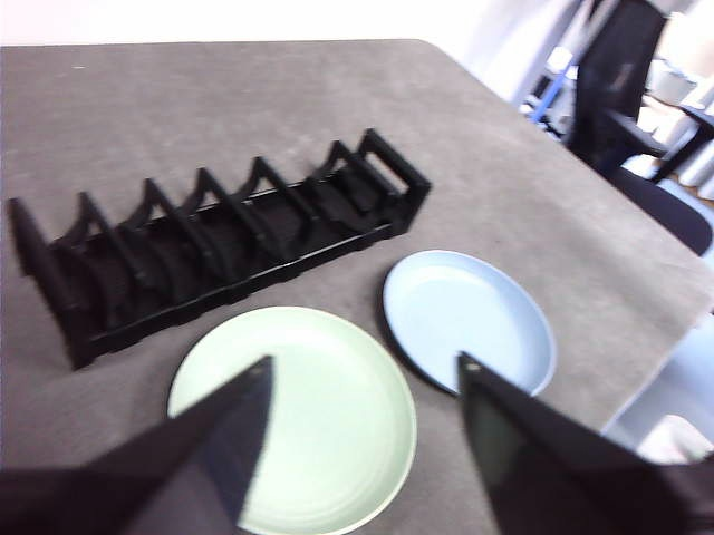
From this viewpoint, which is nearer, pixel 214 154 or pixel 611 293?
pixel 214 154

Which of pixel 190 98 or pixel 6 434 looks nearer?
pixel 6 434

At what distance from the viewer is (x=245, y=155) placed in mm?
644

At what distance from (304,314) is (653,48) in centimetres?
173.3

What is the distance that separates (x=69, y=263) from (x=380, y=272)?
0.308 metres

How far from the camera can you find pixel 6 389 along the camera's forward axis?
0.370 m

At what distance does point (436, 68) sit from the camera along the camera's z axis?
1033 mm

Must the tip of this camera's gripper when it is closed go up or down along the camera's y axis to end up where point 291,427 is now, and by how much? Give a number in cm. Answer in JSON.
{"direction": "down", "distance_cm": 10.5}

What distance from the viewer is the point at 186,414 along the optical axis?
0.097 m

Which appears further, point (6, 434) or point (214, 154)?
point (214, 154)

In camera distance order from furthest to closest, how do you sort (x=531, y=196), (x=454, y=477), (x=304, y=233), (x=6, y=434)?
(x=531, y=196)
(x=304, y=233)
(x=454, y=477)
(x=6, y=434)

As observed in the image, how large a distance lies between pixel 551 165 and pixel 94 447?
2.693ft

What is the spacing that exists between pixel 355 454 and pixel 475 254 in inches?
13.27

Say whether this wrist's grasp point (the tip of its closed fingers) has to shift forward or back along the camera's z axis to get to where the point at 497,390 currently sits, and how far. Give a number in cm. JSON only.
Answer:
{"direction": "back", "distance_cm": 2.6}

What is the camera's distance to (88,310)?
1.356 feet

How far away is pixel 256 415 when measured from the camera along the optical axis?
0.376 feet

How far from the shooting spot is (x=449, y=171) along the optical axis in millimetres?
784

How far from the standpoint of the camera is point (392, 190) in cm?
57.1

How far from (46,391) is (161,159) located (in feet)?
0.983

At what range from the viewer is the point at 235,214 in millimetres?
463

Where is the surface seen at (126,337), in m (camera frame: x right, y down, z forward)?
(-0.194, 0.056, 0.413)

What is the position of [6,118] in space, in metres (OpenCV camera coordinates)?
(-0.390, -0.163, 0.551)

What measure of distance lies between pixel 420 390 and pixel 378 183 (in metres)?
0.233

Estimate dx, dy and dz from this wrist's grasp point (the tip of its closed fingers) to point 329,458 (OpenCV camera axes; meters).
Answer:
(-0.029, 0.127, 0.278)

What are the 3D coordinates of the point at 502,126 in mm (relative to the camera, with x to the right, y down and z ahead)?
(257, -267, 954)

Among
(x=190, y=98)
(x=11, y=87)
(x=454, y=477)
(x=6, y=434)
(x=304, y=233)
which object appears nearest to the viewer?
(x=6, y=434)

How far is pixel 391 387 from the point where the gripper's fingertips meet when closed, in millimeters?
336
